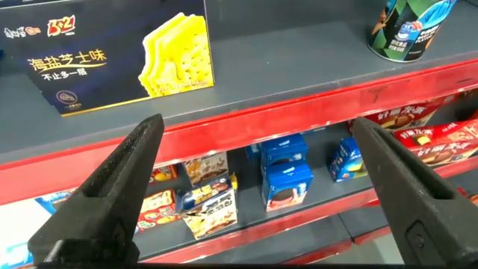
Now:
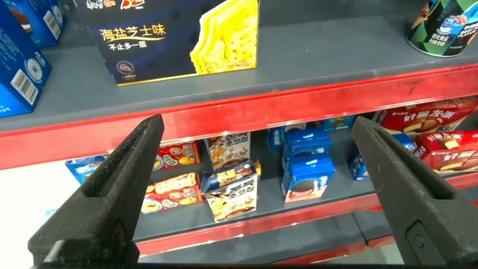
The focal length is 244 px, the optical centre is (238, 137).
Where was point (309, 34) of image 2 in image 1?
[270, 45]
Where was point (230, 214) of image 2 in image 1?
[210, 229]
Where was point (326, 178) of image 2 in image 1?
[304, 184]
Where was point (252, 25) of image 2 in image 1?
[202, 43]
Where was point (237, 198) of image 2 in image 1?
[216, 213]
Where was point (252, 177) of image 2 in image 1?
[228, 192]
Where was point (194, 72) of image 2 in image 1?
[147, 95]
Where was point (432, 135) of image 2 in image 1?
[405, 132]
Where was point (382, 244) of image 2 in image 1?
[368, 240]
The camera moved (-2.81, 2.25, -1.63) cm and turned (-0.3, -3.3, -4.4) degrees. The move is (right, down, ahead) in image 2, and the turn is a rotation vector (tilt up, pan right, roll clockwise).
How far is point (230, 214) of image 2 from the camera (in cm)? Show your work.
Match in image 1: (210, 229)
Lens distortion: small
Without the rotation = (210, 229) rotated by (0.3, 3.3, 4.4) degrees = (217, 225)
Disparity in x = 217 - 230 = -13 px
Pixels from centre = 217 - 238 = -21 px
Depth = (focal length × move right - pixels from centre × move ahead) / disparity = (244 × (-2.81) - (-21) × (-1.63)) / (-13) = (-685.64 - 34.23) / (-13) = -719.87 / (-13) = 55.4 cm
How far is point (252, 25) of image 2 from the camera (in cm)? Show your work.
Match in image 1: (202, 43)
Lens distortion: small
Without the rotation = (202, 43) rotated by (0.3, 3.3, 4.4) degrees = (223, 40)
Disparity in x = 223 - 252 = -29 px
Pixels from centre = 223 - 238 = -15 px
Depth = (focal length × move right - pixels from centre × move ahead) / disparity = (244 × (-2.81) - (-15) × (-1.63)) / (-29) = (-685.64 - 24.45) / (-29) = -710.09 / (-29) = 24.5 cm
